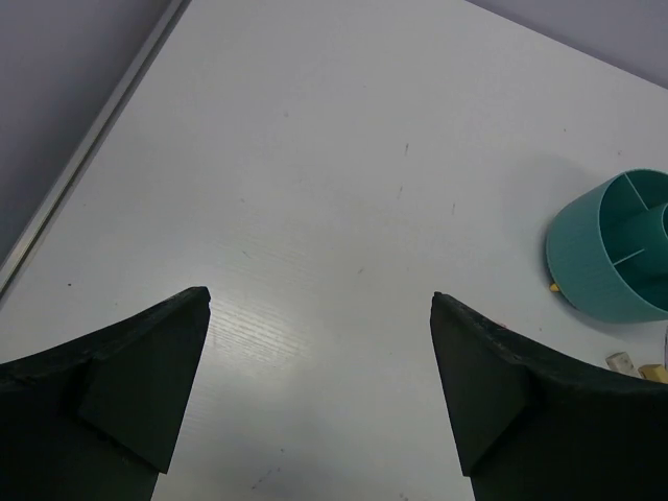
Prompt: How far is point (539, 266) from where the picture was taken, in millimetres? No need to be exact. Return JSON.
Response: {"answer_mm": 460}

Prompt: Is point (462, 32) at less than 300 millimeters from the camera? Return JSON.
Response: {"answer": false}

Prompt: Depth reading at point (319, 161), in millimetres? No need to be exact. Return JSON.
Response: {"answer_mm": 446}

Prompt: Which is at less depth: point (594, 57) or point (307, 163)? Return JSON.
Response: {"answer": "point (307, 163)"}

